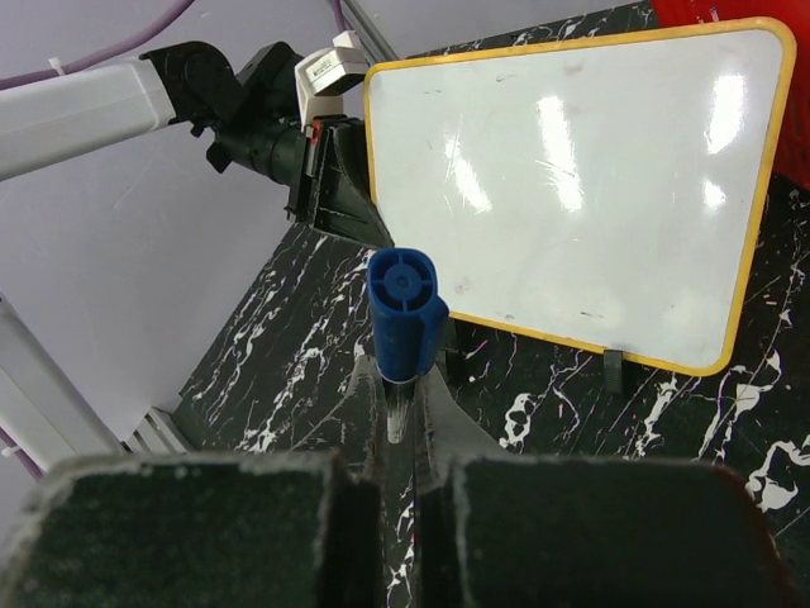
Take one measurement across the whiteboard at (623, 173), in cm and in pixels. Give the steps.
Physical span ≈ 29.4 cm
Edges: (367, 119), (763, 203)
Span in pixels = sqrt((763 - 367)^2 + (203 - 119)^2) = 405 px
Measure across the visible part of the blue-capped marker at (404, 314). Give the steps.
Physical span ≈ 1.6 cm
Edges: (371, 318), (449, 310)
Span in pixels = sqrt((449 - 371)^2 + (318 - 310)^2) = 78 px
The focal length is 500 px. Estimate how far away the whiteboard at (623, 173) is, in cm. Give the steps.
Distance from the camera = focal length * physical span / span in pixels = 500 * 29.4 / 405 = 36.3 cm
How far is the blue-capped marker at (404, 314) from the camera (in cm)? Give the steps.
Distance from the camera = focal length * physical span / span in pixels = 500 * 1.6 / 78 = 10.3 cm
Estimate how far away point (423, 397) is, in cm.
11.0
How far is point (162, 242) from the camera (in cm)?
74.0
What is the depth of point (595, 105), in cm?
31.8
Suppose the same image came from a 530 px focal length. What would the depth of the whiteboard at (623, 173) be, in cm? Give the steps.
Distance from the camera = focal length * physical span / span in pixels = 530 * 29.4 / 405 = 38.5 cm
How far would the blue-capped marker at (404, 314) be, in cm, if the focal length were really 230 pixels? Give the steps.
Distance from the camera = focal length * physical span / span in pixels = 230 * 1.6 / 78 = 4.7 cm
